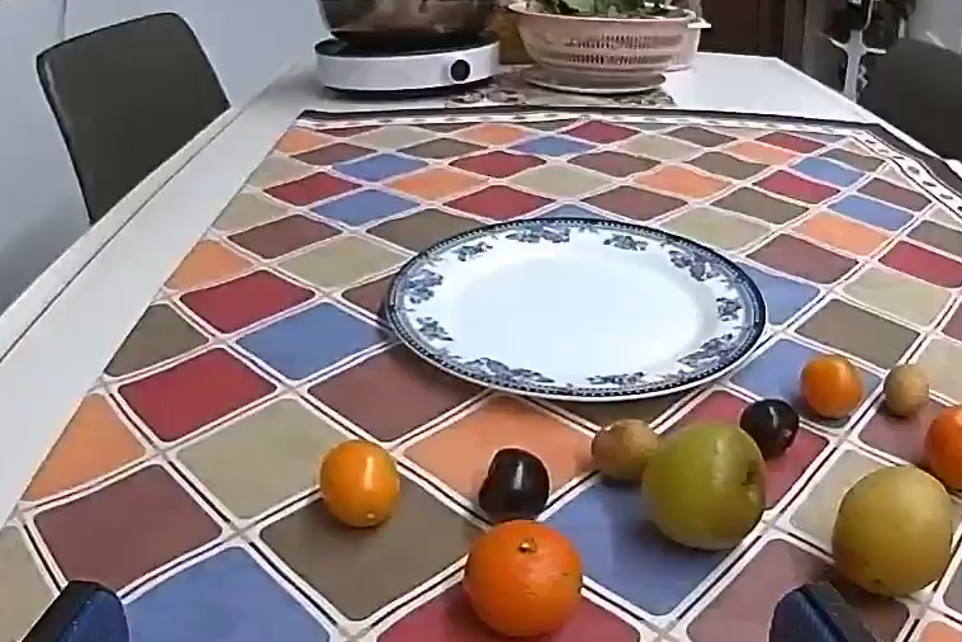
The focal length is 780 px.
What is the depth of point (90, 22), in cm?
137.1
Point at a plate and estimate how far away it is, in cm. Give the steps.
Position in the image: (545, 303)
Opposite edges: (387, 308), (764, 308)
Apparent span = 764 - 387 = 377 px
Actual span ≈ 21.4 cm
Depth = focal length * actual span / apparent span = 780 * 21.4 / 377 = 44.3 cm
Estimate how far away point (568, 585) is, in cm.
24.7
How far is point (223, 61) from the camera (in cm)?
202.1
